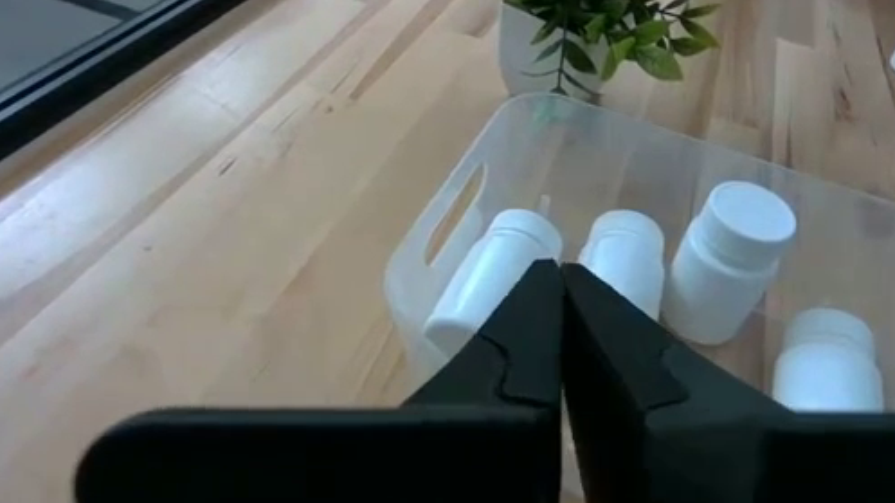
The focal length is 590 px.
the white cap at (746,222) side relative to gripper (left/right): right
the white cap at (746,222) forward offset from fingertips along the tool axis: 12 centimetres
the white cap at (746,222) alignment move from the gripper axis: right by 9 centimetres / down by 4 centimetres
